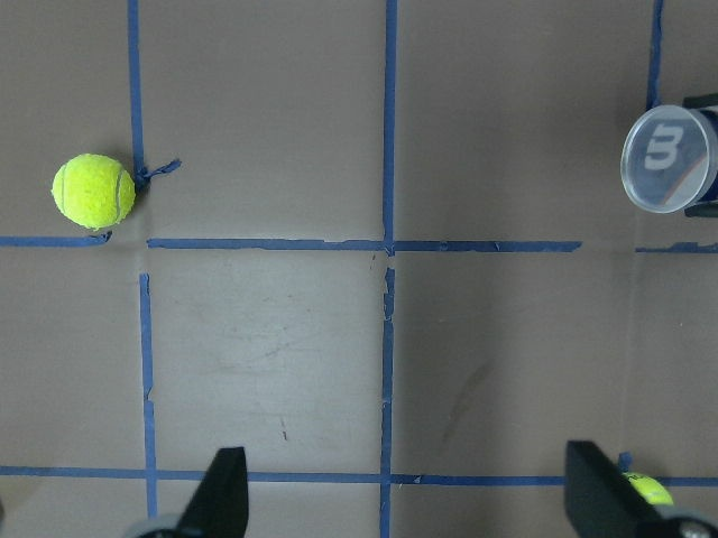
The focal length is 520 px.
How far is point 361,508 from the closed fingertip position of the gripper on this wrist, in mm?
427

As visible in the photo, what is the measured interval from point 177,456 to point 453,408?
290mm

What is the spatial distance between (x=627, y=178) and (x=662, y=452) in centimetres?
29.9

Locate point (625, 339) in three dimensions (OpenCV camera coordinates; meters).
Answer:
(0.260, 0.071, 0.515)

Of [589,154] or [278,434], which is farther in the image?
[278,434]

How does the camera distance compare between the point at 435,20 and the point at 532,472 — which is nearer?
the point at 435,20

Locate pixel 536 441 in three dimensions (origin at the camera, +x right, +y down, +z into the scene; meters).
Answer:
(0.176, 0.177, 0.529)

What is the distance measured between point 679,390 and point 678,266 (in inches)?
4.98

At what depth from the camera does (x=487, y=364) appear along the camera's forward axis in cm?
52.1

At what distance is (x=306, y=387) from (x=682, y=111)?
15.92 inches

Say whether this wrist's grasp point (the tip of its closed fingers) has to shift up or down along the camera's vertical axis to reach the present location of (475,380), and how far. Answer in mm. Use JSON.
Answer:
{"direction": "down", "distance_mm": 55}

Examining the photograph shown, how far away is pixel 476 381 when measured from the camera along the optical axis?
52.3cm

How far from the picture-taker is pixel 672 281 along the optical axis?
0.51 meters

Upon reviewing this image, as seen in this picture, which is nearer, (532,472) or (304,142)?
(304,142)

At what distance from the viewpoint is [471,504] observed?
0.54 metres

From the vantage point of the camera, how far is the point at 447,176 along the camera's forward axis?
499 millimetres

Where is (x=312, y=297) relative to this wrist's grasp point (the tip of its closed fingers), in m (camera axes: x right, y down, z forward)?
(-0.063, -0.029, 0.355)

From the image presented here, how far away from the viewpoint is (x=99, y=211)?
0.45 m

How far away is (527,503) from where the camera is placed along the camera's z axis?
53.8 centimetres

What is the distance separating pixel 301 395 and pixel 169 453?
0.15 meters

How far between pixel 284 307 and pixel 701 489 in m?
0.47

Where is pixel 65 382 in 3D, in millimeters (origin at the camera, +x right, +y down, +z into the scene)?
(-306, 118, 530)

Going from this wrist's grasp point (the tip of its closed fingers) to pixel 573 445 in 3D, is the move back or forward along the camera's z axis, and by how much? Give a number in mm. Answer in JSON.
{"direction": "back", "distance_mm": 19}

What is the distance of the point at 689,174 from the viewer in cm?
38.7

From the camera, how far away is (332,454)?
1.754 ft
